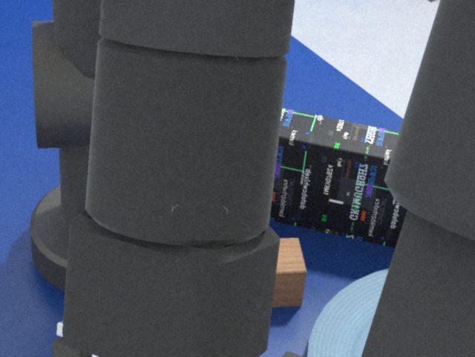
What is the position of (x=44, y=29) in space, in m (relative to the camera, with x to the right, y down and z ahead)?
(-0.137, -0.105, 0.740)

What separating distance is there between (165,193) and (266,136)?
0.140 ft

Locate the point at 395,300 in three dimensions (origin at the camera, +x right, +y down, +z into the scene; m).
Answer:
(0.036, 0.028, 0.236)

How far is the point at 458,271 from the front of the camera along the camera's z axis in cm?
23.1

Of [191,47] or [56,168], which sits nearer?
[191,47]

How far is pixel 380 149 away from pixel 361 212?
62 mm

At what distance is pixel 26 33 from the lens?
44.43 inches

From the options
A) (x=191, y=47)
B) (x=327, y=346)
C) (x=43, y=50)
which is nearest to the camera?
(x=191, y=47)

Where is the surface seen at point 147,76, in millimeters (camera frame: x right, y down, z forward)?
(-31, -35, 362)

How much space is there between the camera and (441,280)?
0.232 m

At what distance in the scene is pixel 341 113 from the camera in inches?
41.69

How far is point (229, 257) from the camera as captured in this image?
0.377 meters

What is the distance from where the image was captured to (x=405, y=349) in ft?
0.773

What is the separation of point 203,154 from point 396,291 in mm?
143

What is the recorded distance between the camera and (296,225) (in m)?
0.920

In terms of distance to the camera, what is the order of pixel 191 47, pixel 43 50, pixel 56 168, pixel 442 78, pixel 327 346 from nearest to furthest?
pixel 442 78, pixel 191 47, pixel 43 50, pixel 327 346, pixel 56 168

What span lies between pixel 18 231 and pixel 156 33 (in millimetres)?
562

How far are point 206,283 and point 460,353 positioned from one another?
0.503 feet

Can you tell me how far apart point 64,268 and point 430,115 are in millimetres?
626

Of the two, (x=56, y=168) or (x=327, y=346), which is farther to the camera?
(x=56, y=168)

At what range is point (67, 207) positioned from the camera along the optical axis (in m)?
0.821

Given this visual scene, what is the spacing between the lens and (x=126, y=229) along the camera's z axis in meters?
0.376

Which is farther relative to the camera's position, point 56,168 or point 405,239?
point 56,168
